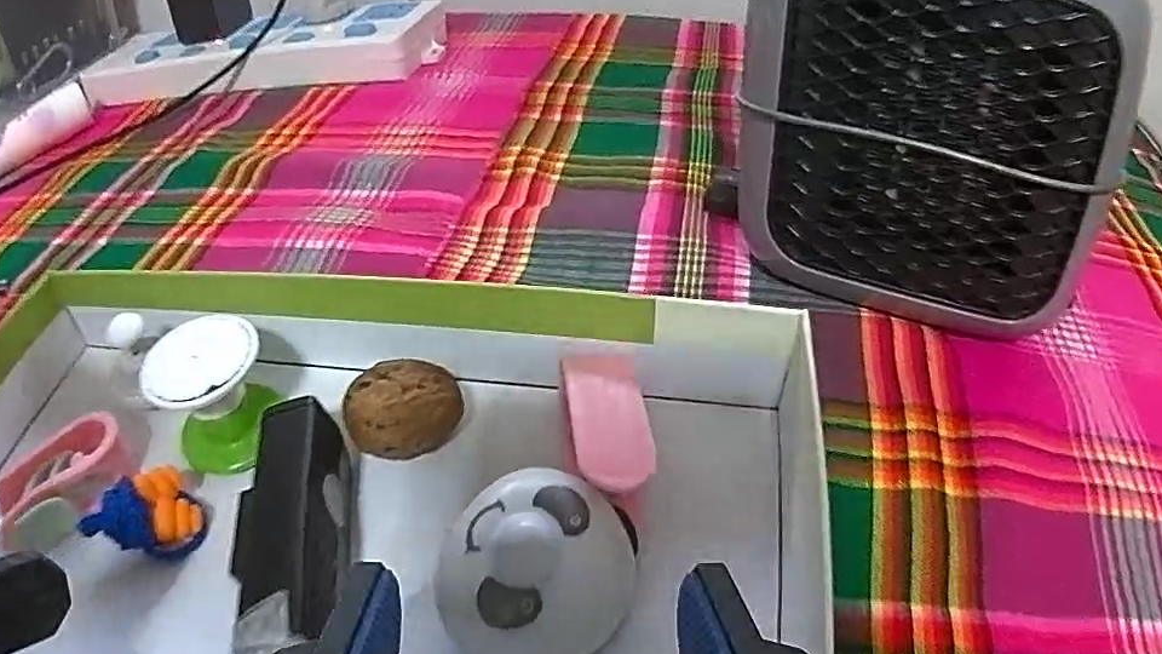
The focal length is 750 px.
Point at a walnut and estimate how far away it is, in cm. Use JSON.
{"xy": [406, 407], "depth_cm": 17.6}
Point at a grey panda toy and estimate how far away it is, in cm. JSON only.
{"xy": [539, 571], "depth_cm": 14.6}
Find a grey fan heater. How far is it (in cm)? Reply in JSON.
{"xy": [938, 104], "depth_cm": 16.3}
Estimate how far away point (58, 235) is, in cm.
30.3
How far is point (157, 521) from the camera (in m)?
0.169
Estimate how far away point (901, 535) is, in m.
0.166
